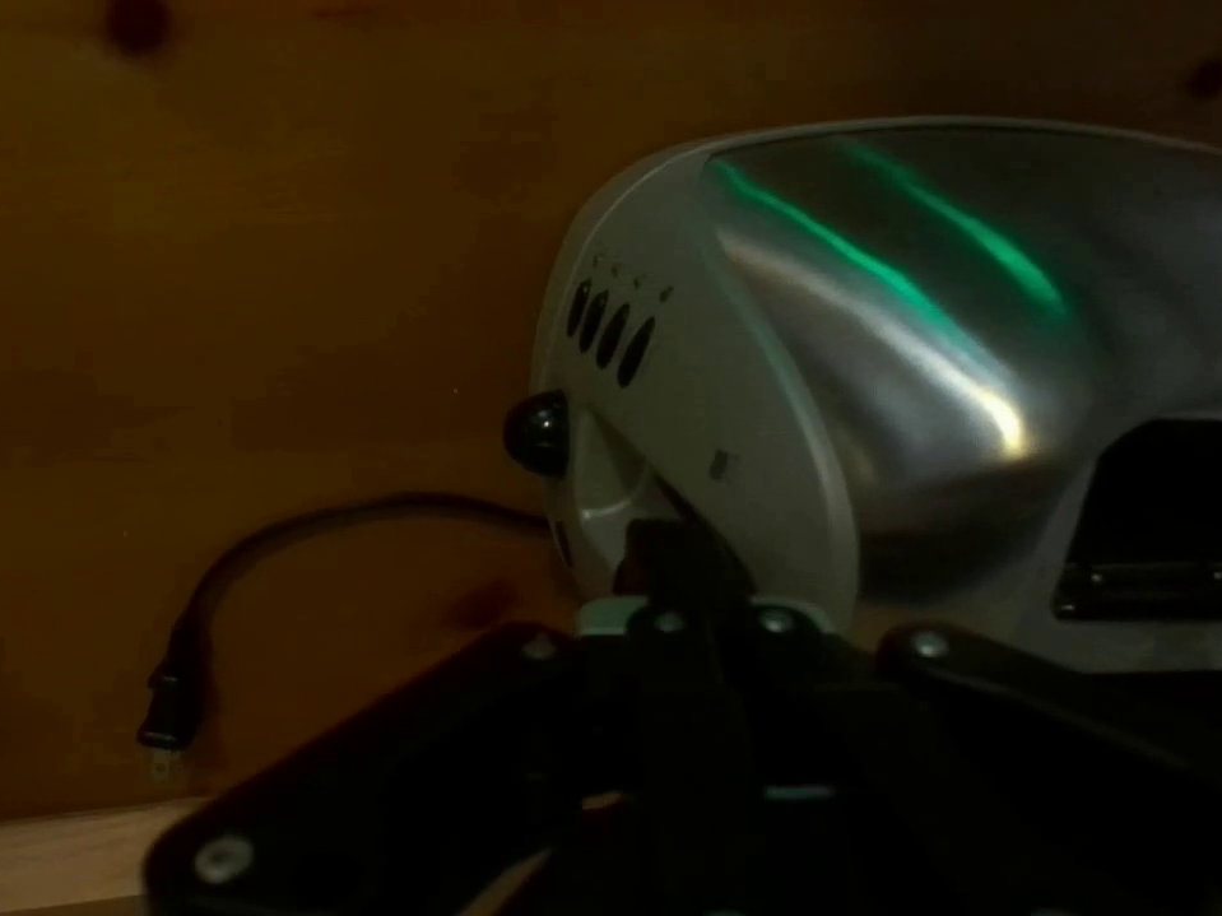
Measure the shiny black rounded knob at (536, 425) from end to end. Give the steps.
Actual span: about 2.2 cm
Edges: (536, 394), (536, 473)
Span in the image = 473 - 394 = 79 px
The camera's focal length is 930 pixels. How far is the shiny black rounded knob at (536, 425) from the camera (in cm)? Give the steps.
Distance from the camera = focal length * actual span / span in the image = 930 * 2.2 / 79 = 25.9 cm
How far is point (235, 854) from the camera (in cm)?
8.5
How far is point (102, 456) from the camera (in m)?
0.313
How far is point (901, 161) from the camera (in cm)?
22.7
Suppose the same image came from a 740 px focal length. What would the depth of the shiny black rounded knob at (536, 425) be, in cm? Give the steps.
Distance from the camera = focal length * actual span / span in the image = 740 * 2.2 / 79 = 20.6 cm
